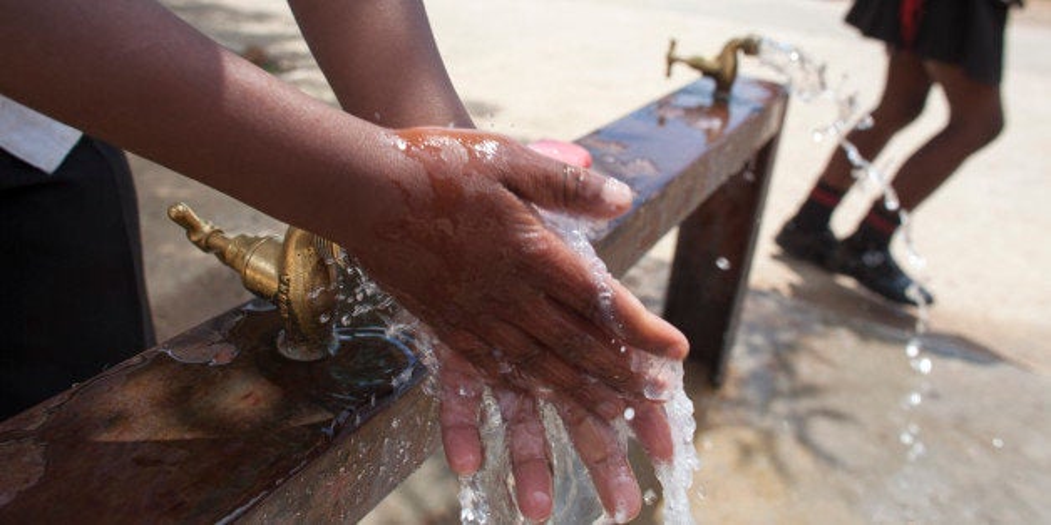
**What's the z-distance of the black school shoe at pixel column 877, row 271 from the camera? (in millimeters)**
Roughly 1968 millimeters.

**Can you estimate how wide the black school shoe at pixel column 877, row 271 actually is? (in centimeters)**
7.7 centimeters, roughly.

